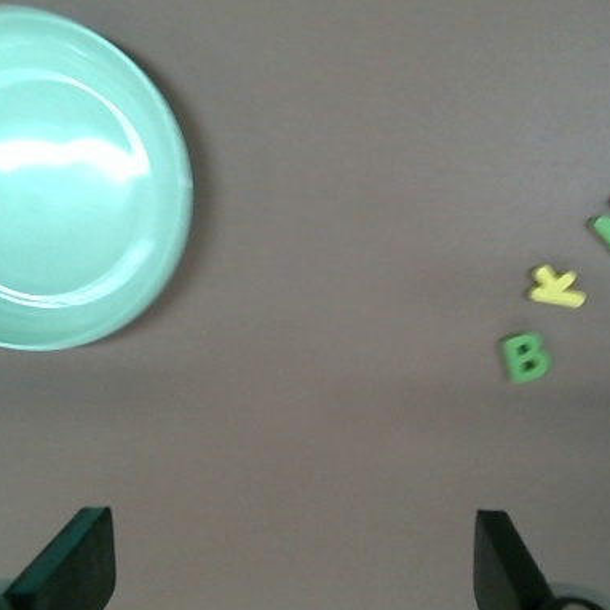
Along the tool's up/down axis, how far is the blue plate seen at column 19, row 181 from the gripper's pointing line? Use a full sentence.
Answer:
In the gripper frame, the vertical correction needed to align with the blue plate seen at column 19, row 181 is 12.4 centimetres up.
How far left or right should I steer the arm to line up with the blue plate seen at column 19, row 181? Use a full sentence.
Answer:
The arm's lateral step to align the jaws with the blue plate seen at column 19, row 181 is 18.6 centimetres left.
Measured only along the gripper's pointing direction, how far away from the fingertips is the blue plate seen at column 19, row 181? Use a full sentence.
Answer:
The approach depth from the fingertips to the blue plate seen at column 19, row 181 is about 23.3 centimetres.
